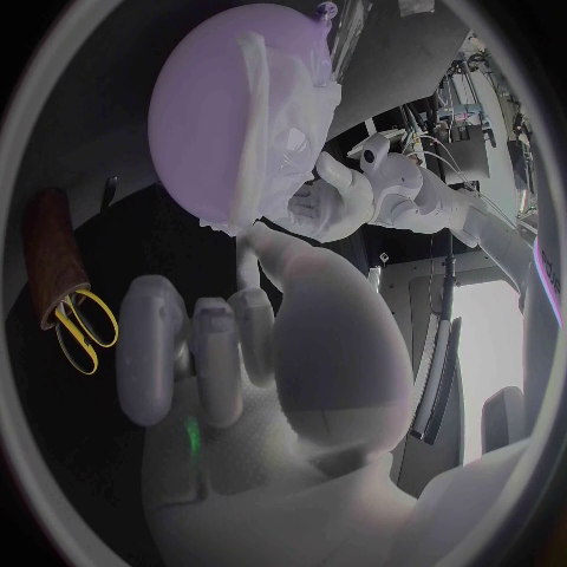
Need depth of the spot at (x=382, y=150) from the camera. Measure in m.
0.19
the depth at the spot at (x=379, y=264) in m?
2.49
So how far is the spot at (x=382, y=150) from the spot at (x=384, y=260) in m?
2.77
